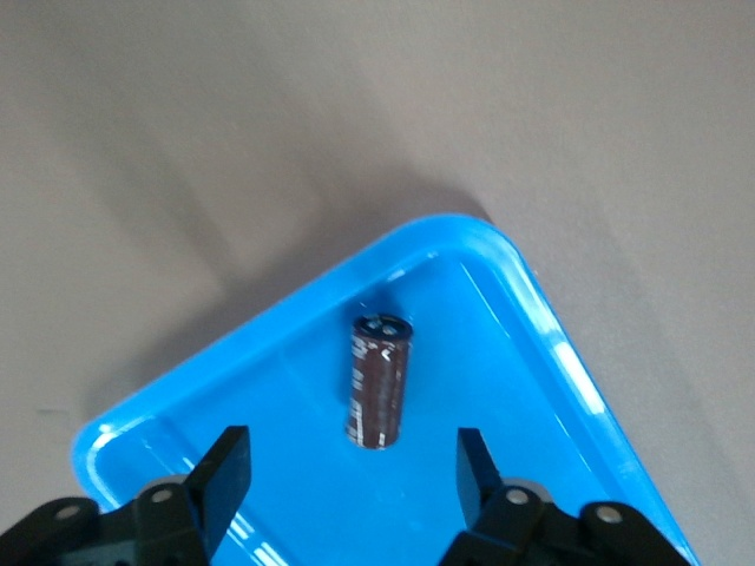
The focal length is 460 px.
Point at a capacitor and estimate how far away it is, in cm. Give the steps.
Pixel: (379, 381)
Opposite edges: (372, 449), (383, 314)
Apparent span = sqrt((383 - 372)^2 + (449 - 314)^2) = 135 px
True span ≈ 6.8 cm
Distance = focal length * true span / apparent span = 460 * 6.8 / 135 = 23.2 cm
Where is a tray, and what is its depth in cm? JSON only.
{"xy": [555, 354], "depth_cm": 19.9}
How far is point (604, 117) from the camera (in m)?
0.196
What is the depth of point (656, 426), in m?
0.246
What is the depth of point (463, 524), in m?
0.273
